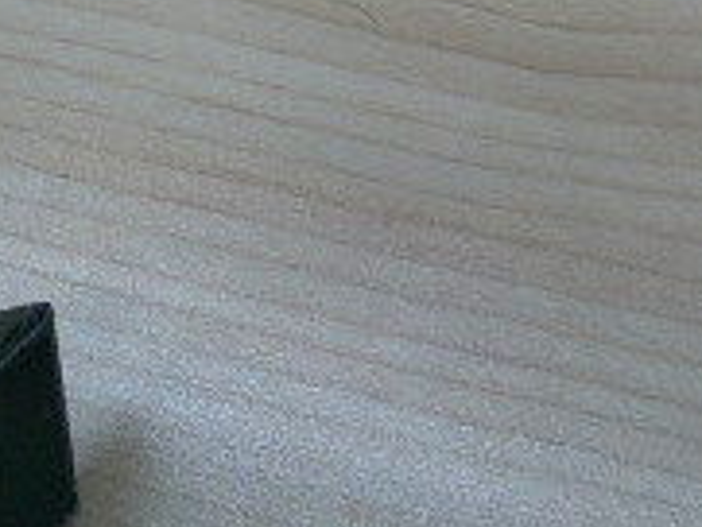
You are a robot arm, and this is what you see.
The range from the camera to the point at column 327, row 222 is 11.3 cm.
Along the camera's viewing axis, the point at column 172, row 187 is 11.6 cm out.
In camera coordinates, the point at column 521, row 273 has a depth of 10.8 cm.
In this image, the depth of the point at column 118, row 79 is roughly 12.6 cm.
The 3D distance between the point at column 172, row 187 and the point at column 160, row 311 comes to 1.9 cm.
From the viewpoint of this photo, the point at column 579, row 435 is 9.7 cm away.
